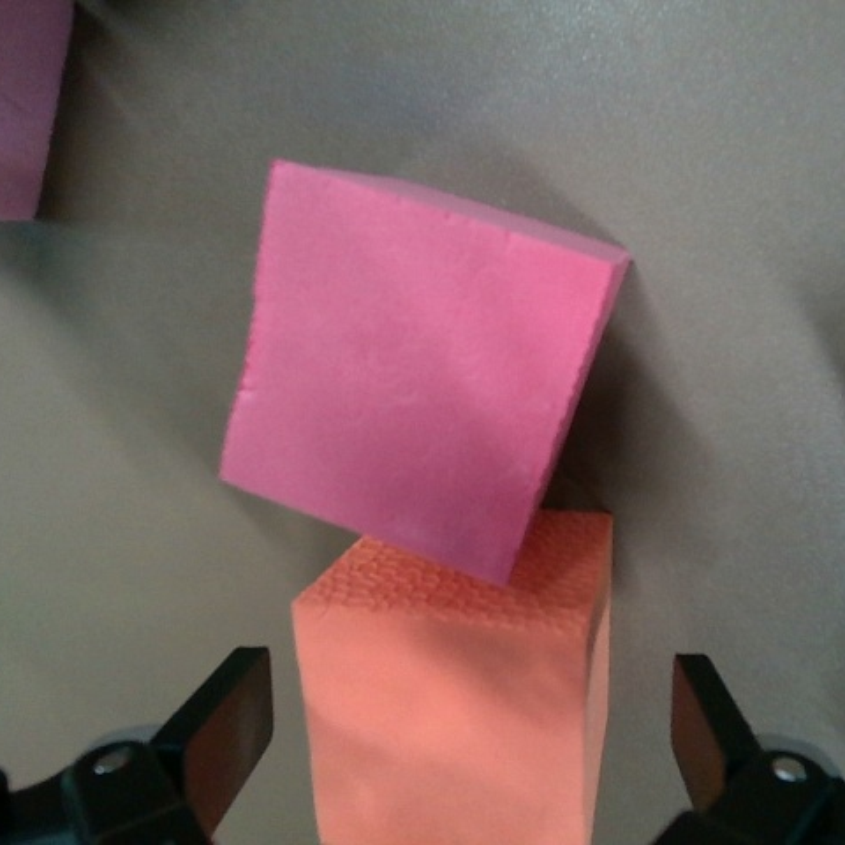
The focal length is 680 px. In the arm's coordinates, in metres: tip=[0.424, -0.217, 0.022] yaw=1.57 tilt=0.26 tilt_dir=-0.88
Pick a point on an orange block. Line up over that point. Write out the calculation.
Orange block: pixel (458, 696)
Spot straight below the gripper: (473, 688)
Error right in the image: about 0.005 m, after correcting for the viewing angle (in raw pixels, the point is left of the landing spot)
Error up in the image: about 0.020 m
Image right, in the arm's axes = (cos(yaw), sin(yaw)) = (cos(1.57), sin(1.57)) = (0.001, 1.000)
Image up, in the arm's axes = (-sin(yaw), cos(yaw)) = (-1.000, 0.001)
Move = error right * image right + error up * image up = 0.005 * (0.001, 1.000) + 0.020 * (-1.000, 0.001) = (-0.020, 0.005) m
Goal = tip + move = (0.424, -0.217) + (-0.020, 0.005) = (0.404, -0.212) m
Distance to move = sqrt((-0.020)^2 + 0.005^2) = 0.021 m
Lined up to begin with (within 0.02 m)? 0.021 >= 0.02, so no
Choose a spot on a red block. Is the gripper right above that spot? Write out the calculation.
Red block: pixel (414, 414)
Spot straight below the gripper: (473, 688)
Error right in the image: about 0.000 m
Error up in the image: about 0.075 m
Image right, in the arm's axes = (cos(yaw), sin(yaw)) = (cos(1.57), sin(1.57)) = (0.001, 1.000)
Image up, in the arm's axes = (-sin(yaw), cos(yaw)) = (-1.000, 0.001)
Move = error right * image right + error up * image up = 0.000 * (0.001, 1.000) + 0.075 * (-1.000, 0.001) = (-0.075, 0.000) m
Goal = tip + move = (0.424, -0.217) + (-0.075, 0.000) = (0.349, -0.217) m
Distance to move = sqrt((-0.075)^2 + 0.000^2) = 0.075 m
Lined up (within 0.02 m)? 0.075 >= 0.02, so no
